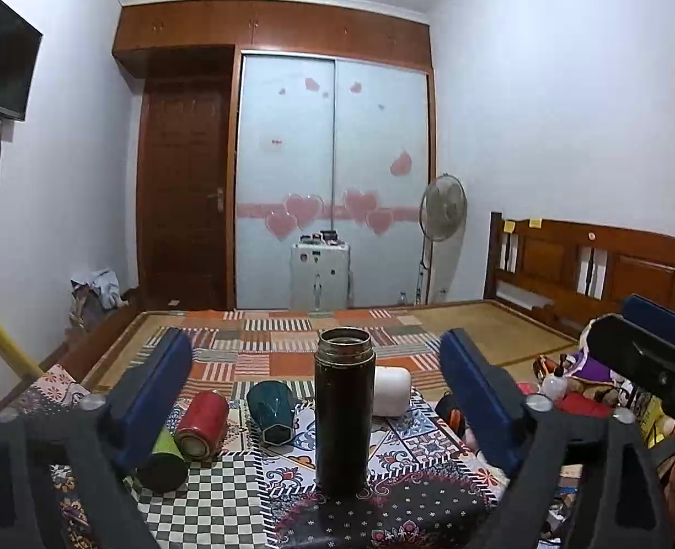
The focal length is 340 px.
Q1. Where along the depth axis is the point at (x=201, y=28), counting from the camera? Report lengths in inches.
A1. Roughly 73.4 in.

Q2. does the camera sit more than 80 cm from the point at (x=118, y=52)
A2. yes

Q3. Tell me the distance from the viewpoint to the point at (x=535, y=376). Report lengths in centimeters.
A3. Roughly 97.7 cm.

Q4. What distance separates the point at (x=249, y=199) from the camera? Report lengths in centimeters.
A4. That's 229.2 cm.

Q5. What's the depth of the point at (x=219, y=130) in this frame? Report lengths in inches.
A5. About 104.6 in.

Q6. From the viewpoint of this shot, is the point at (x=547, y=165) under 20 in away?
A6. no

